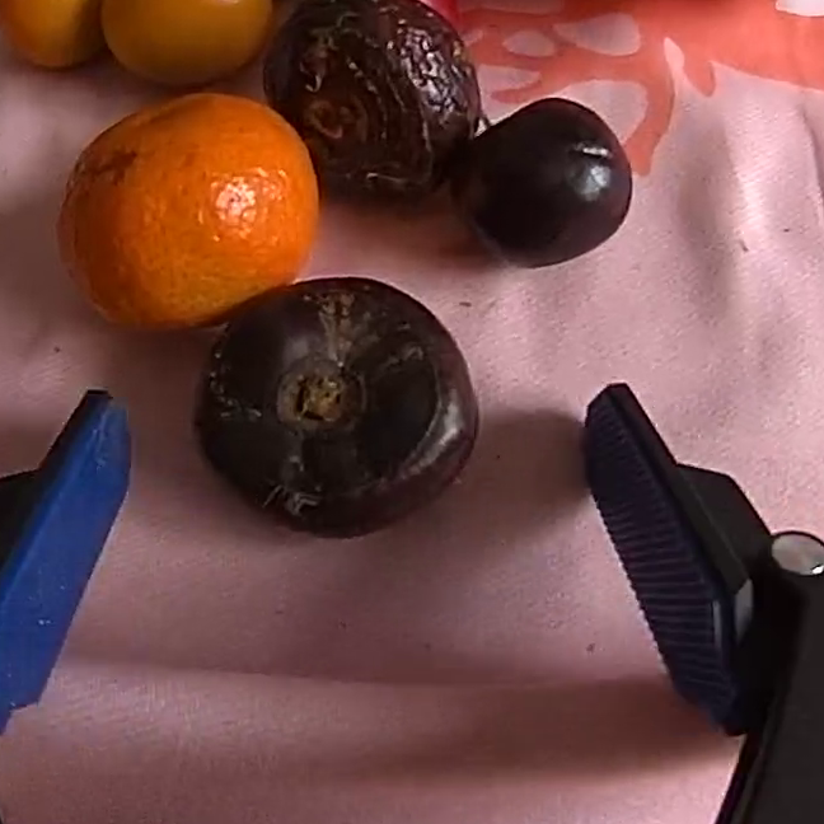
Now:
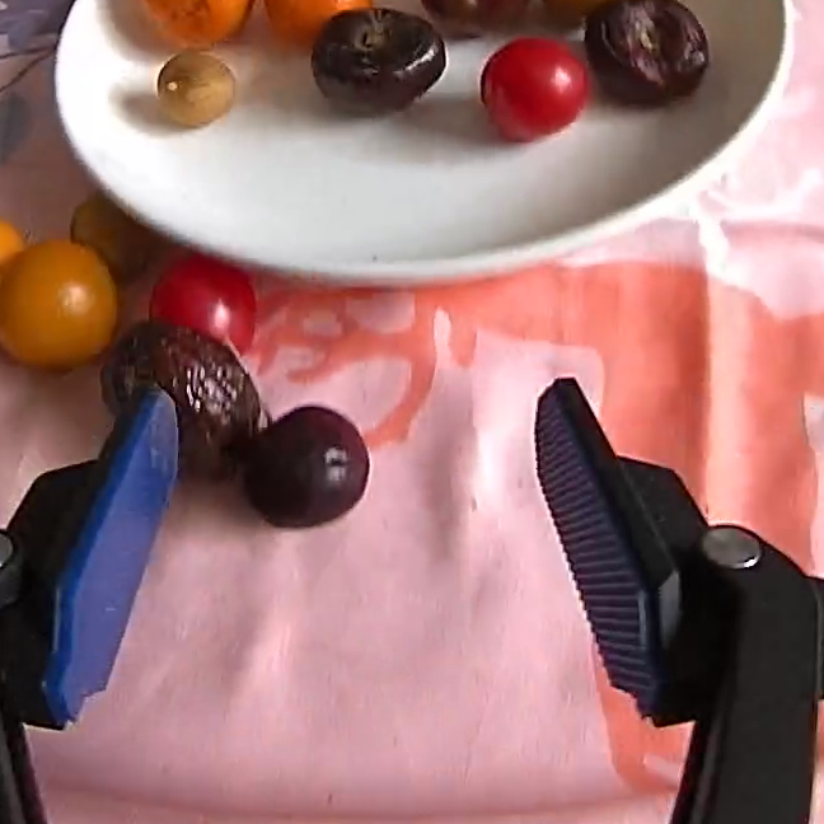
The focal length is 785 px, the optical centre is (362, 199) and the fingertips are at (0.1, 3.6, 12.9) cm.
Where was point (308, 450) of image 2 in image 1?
[556, 150]
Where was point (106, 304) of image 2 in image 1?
out of view
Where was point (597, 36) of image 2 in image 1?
out of view
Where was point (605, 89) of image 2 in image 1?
out of view
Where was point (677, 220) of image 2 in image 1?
out of view
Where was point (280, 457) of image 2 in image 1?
[518, 160]
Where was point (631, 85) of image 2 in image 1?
out of view
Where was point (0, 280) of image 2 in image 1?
out of view
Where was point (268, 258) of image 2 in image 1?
out of view
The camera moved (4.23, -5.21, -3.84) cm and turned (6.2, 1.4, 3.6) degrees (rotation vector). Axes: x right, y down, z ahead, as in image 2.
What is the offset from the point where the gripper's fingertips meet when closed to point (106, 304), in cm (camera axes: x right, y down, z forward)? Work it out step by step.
Same point in image 1: out of view, so can't triangulate
Estimated depth: about 20.2 cm
Right of the camera: about -6.9 cm
Down from the camera: about 2.8 cm
Offset = (right, down, depth) - fingertips = (-6.9, 2.8, 20.2) - (0.1, 3.6, 12.9) = (-7.0, -0.8, 7.3) cm
Would the fingertips close on that exact spot? no
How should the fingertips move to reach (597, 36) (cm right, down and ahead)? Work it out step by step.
Same point in image 1: out of view, so can't triangulate
Estimated depth: about 23.1 cm
Right of the camera: about 7.3 cm
Down from the camera: about -5.1 cm
Offset = (right, down, depth) - fingertips = (7.3, -5.1, 23.1) - (0.1, 3.6, 12.9) = (7.2, -8.7, 10.2) cm
Would the fingertips close on that exact spot? no
